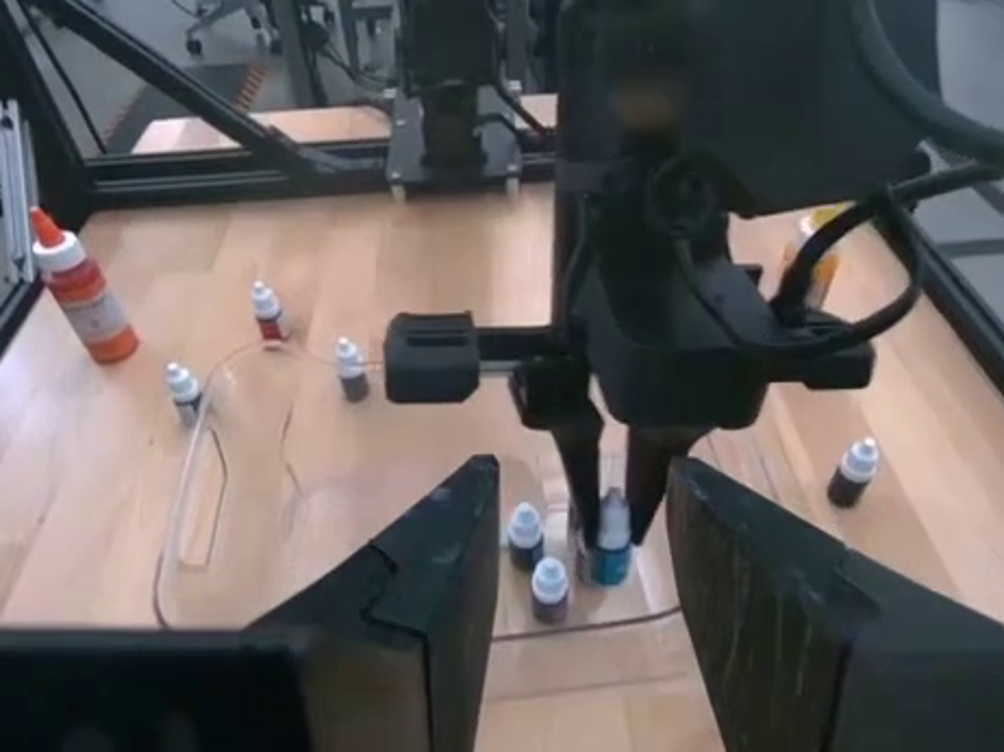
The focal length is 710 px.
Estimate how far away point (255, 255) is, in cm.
61.2
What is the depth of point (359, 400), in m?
0.488
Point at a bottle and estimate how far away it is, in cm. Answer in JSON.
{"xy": [72, 274], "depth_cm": 46.6}
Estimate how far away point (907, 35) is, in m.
0.162
